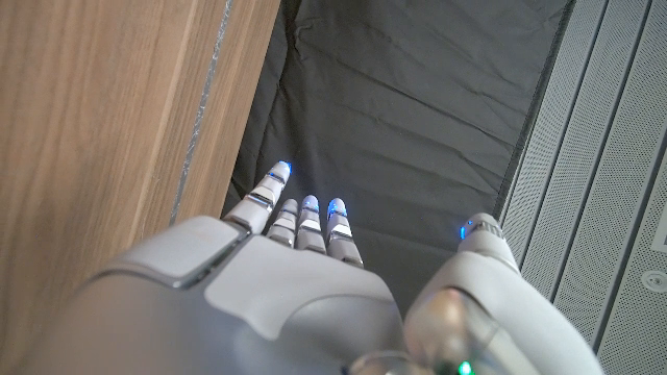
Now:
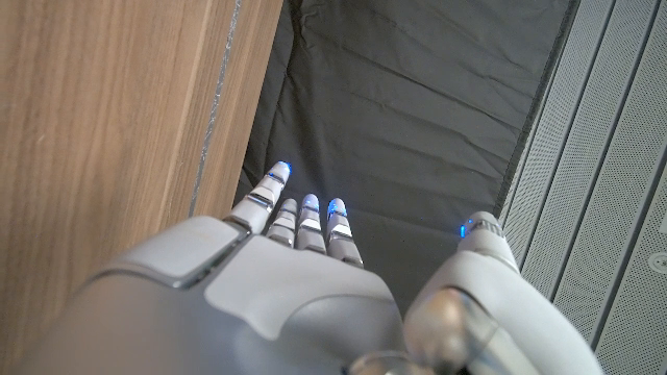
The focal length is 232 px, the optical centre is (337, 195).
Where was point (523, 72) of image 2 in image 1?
[516, 89]
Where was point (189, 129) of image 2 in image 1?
[167, 143]
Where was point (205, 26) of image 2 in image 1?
[188, 36]
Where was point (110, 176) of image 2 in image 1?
[65, 199]
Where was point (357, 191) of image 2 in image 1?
[351, 205]
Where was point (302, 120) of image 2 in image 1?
[295, 132]
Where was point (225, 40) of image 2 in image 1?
[211, 50]
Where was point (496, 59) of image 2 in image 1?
[489, 76]
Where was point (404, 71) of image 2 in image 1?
[399, 85]
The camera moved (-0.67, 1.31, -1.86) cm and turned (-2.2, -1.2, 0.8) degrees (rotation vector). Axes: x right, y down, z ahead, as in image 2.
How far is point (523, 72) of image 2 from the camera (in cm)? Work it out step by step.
Match in image 1: (516, 89)
Lens distortion: small, but non-square pixels can throw off triangulation
Depth ≈ 70.0 cm
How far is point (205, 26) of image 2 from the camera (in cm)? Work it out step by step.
Match in image 1: (188, 36)
Lens distortion: small, but non-square pixels can throw off triangulation
Depth ≈ 26.6 cm
